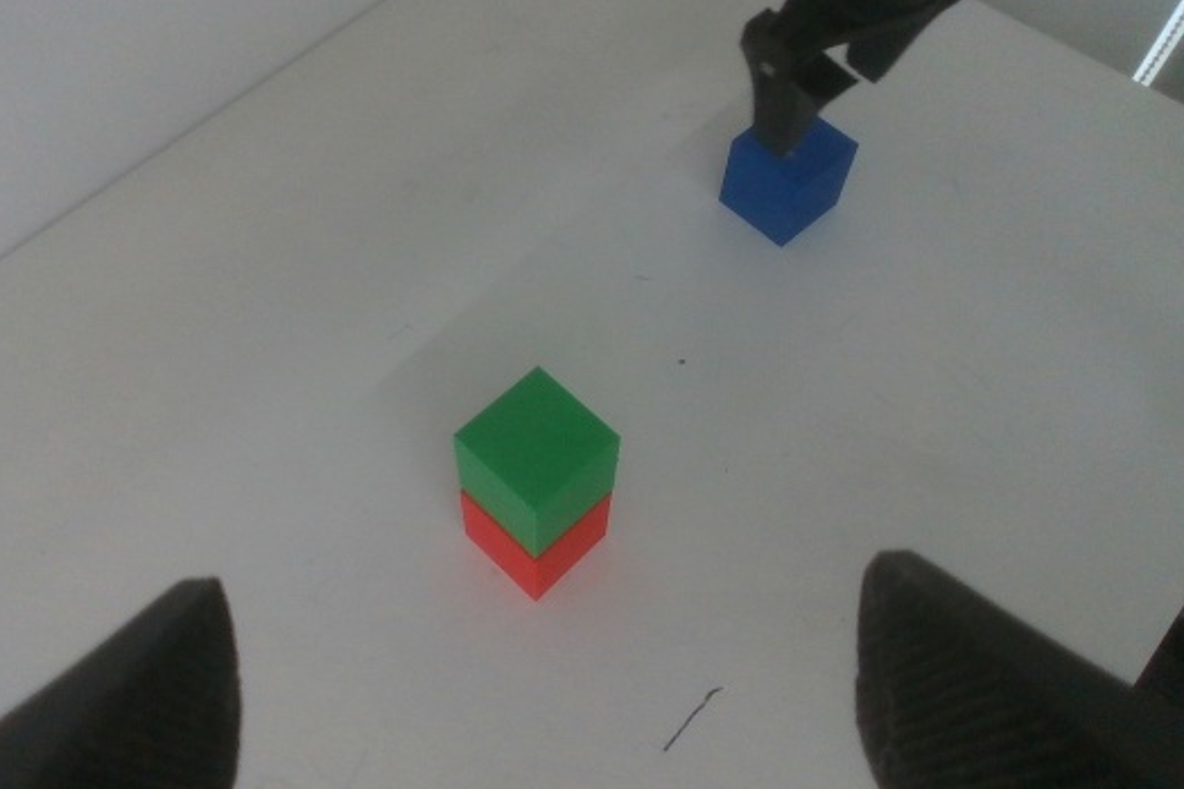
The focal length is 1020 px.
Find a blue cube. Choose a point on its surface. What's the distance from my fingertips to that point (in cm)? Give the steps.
Where the fingertips would meet: pixel (565, 633), depth ≈ 11.9 cm
Blue cube: pixel (780, 191), depth ≈ 58.1 cm
Ahead = object depth − fingertip depth = 58.1 − 11.9 = 46.2 cm
Right of the fingertips ≈ 13.7 cm
Down from the fingertips ≈ -14.0 cm
Total distance = √(ahead² + right² + down²) = √(46.2² + 13.7² + (-14.0)²) = 50.2 cm
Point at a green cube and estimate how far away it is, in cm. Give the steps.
Pixel: (534, 446)
Opposite edges: (486, 407), (586, 508)
Size in the image = √((586 − 486)² + (508 − 407)²) = 142 px
Physical size ≈ 6.2 cm
Distance = focal length × physical size ÷ size in the image = 1020 × 6.2 ÷ 142 = 44.5 cm
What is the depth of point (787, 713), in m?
0.47
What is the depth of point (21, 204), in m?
0.60
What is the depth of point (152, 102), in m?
0.63
